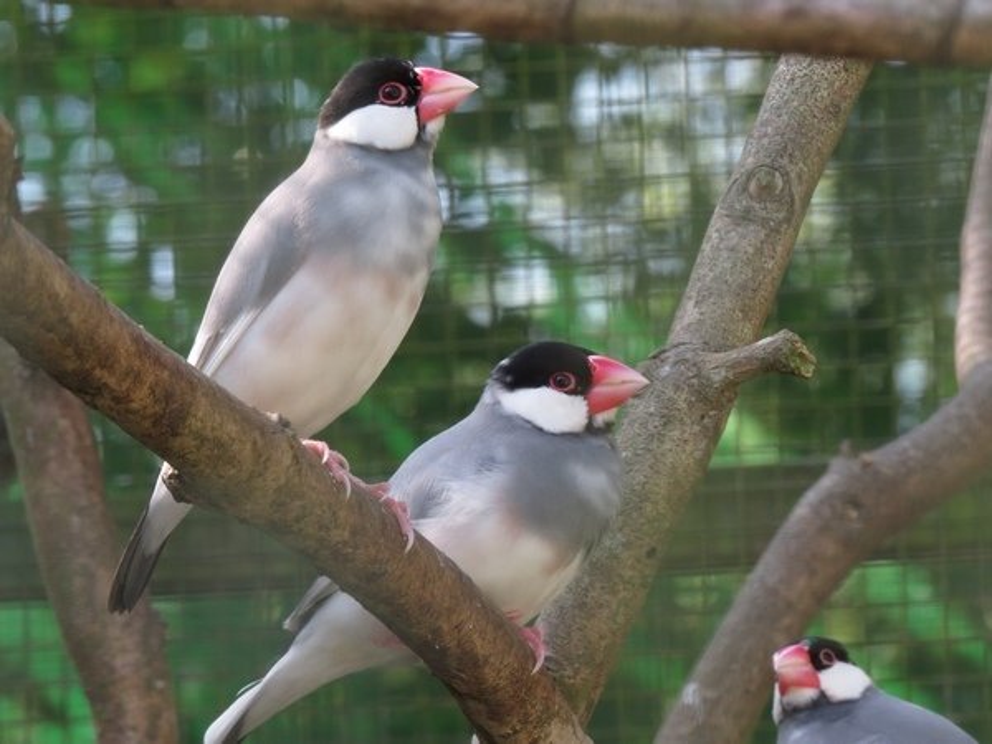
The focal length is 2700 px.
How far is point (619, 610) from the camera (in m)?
0.661
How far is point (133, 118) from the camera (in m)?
0.906
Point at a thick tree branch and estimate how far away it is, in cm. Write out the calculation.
Position in the image: (695, 339)
Endpoints: (566, 691), (824, 62)
Size in pixels = √((824 - 566)² + (691 - 62)²) = 680 px
True size ≈ 17.4 cm
Distance from the camera = focal length × true size / size in pixels = 2700 × 17.4 / 680 = 69.1 cm
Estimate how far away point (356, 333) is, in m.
0.626
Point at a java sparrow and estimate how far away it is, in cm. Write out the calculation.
Position in the image: (321, 271)
Endpoints: (128, 609), (430, 68)
Size in pixels = √((430 - 128)² + (609 - 68)²) = 620 px
True size ≈ 14.5 cm
Distance from the camera = focal length × true size / size in pixels = 2700 × 14.5 / 620 = 63.1 cm
